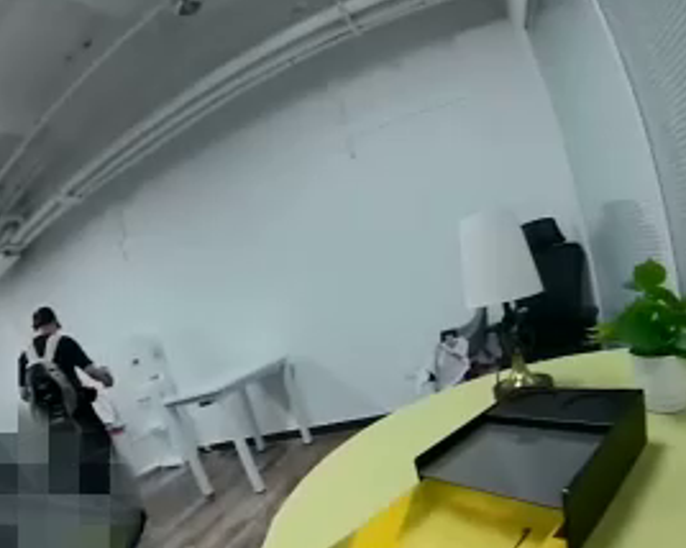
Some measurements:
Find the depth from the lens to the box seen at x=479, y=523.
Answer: 36.1 centimetres.
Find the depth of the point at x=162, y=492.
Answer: 270.6 centimetres.
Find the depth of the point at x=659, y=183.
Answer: 106.5 centimetres.
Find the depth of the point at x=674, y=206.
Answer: 99.7 centimetres.
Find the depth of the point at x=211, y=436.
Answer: 341.6 centimetres.
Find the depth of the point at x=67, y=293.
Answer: 428.4 centimetres.
